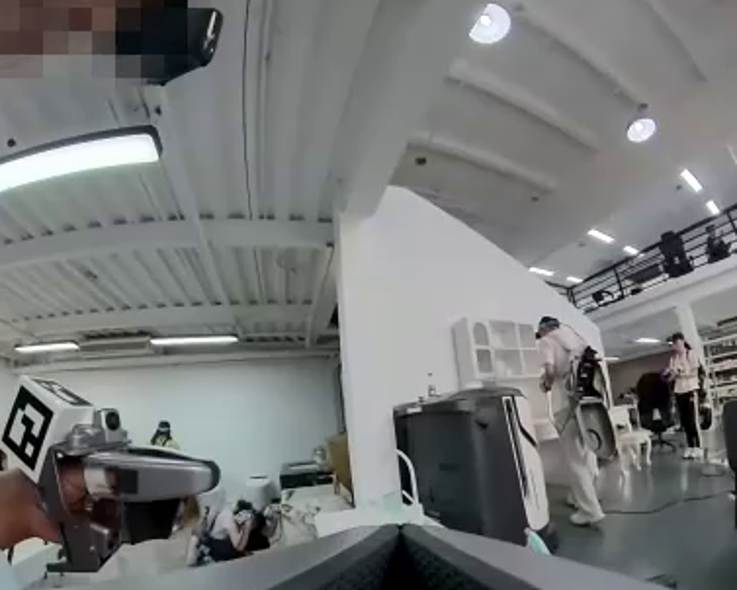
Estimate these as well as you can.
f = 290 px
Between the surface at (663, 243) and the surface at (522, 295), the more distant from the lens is the surface at (663, 243).
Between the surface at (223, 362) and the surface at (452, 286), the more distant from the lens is the surface at (223, 362).
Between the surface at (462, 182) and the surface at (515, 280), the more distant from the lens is the surface at (462, 182).
